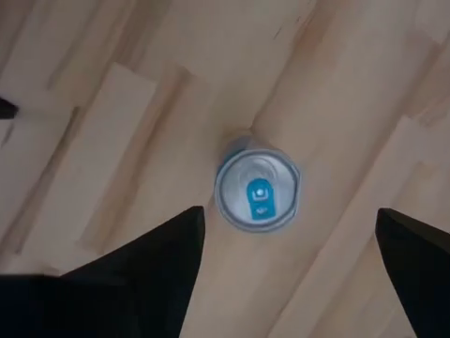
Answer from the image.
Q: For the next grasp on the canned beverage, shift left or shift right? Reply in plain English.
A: For the canned beverage, it's left.
